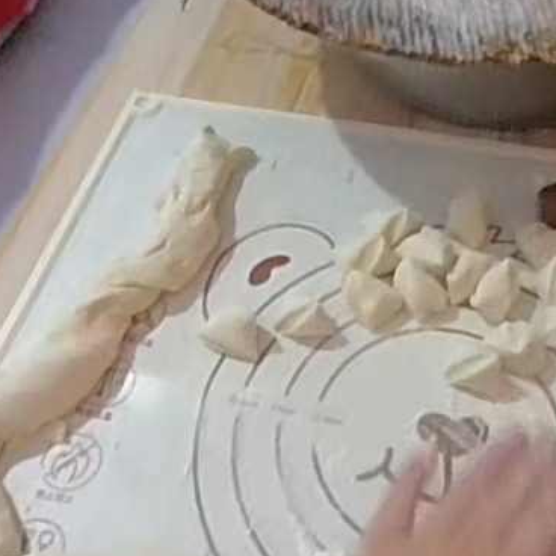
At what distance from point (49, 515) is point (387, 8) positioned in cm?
29.3

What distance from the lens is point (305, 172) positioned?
0.55 metres

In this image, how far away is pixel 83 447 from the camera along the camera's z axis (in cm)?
46.3

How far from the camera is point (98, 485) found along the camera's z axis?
0.45m

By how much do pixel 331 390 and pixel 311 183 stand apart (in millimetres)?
142

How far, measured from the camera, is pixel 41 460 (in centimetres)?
45.9

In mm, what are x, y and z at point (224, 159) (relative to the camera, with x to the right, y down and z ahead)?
(-32, -73, 552)

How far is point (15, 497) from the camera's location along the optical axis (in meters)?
0.45

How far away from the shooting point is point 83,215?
0.55 m

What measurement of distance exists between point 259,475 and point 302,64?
0.30 metres

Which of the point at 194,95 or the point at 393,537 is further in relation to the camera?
the point at 194,95

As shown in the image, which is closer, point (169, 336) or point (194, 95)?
point (169, 336)

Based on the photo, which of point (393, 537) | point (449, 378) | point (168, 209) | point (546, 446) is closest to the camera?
point (393, 537)

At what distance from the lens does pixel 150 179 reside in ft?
1.84

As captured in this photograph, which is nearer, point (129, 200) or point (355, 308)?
point (355, 308)

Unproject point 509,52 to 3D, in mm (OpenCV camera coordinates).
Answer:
(109, -106, 413)

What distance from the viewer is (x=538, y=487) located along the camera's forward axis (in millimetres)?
379

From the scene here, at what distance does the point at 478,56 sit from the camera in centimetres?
41.5

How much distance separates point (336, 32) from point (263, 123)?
0.16 metres

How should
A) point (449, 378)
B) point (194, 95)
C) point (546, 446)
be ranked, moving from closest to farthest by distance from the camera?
1. point (546, 446)
2. point (449, 378)
3. point (194, 95)

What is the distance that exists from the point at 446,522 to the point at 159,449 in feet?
0.51

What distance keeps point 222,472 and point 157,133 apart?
235mm

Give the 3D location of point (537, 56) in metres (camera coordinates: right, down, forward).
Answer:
(0.122, -0.104, 0.412)
